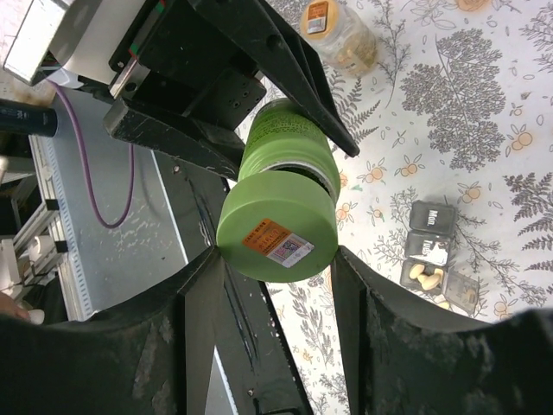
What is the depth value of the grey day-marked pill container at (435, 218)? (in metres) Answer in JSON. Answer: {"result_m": 0.311}
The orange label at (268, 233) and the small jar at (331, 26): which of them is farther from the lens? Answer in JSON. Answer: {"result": "small jar"}
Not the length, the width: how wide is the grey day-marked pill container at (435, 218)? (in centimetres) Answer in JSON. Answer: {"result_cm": 2.7}
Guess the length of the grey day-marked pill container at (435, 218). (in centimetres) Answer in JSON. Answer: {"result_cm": 3.9}
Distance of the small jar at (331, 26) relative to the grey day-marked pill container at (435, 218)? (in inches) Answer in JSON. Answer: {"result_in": 7.6}
